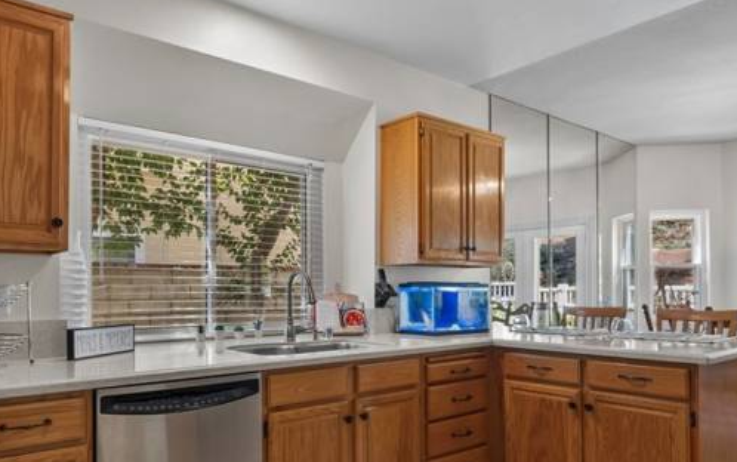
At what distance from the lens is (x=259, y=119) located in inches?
125

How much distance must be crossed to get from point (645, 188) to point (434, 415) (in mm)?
4477

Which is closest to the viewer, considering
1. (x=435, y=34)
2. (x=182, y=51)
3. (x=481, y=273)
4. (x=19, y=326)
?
(x=19, y=326)

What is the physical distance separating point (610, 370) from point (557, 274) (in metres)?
2.47

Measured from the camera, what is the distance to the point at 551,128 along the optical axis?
5057mm

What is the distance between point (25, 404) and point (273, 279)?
1855mm

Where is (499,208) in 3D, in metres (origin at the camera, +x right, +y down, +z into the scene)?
(0.84, -0.14, 3.90)

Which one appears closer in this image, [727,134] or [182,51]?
[182,51]

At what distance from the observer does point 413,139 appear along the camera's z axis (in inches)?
135

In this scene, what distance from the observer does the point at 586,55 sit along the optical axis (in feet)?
12.7

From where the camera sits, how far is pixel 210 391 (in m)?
1.96

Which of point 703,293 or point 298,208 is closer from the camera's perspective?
point 298,208

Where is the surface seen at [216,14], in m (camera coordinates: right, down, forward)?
(-0.75, -1.05, 2.81)

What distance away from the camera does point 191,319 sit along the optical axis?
292 centimetres

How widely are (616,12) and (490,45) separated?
0.65 metres

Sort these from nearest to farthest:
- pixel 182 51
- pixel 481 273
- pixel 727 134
pixel 182 51
pixel 481 273
pixel 727 134

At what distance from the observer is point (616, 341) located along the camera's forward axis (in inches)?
116

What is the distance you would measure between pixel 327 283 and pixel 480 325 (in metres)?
0.99

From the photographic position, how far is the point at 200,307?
117 inches

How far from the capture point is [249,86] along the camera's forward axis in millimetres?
3010

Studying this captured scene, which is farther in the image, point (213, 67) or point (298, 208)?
point (298, 208)

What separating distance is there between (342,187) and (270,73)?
0.93 m

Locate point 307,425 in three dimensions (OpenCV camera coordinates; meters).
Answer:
(-0.26, 0.81, 2.27)
